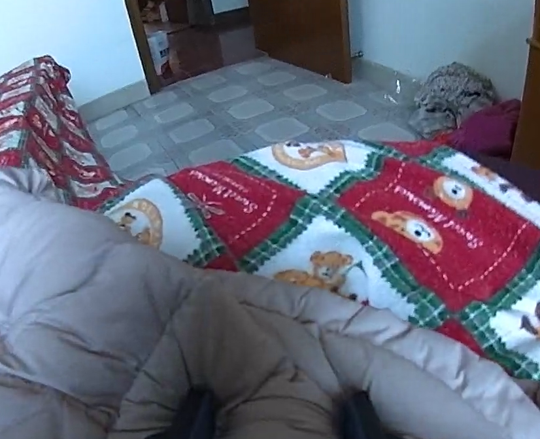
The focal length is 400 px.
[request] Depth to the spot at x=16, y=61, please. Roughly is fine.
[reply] Approximately 167 centimetres.
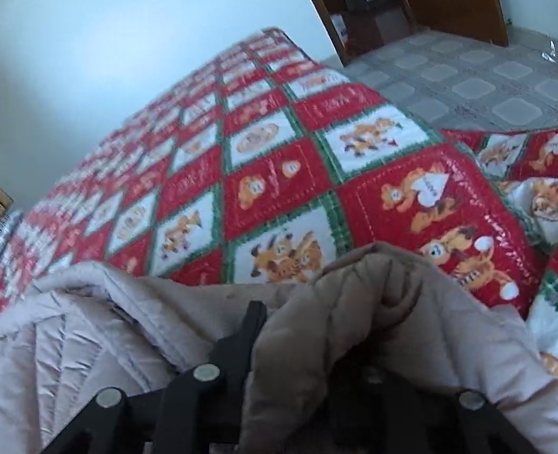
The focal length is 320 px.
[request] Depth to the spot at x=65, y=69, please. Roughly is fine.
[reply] Approximately 155 centimetres.
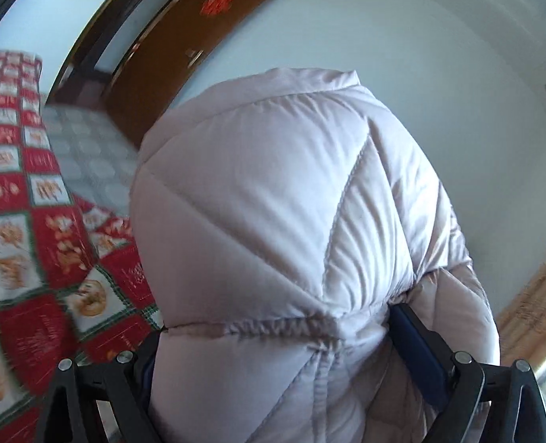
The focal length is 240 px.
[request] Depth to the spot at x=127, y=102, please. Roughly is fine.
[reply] Approximately 179 centimetres.
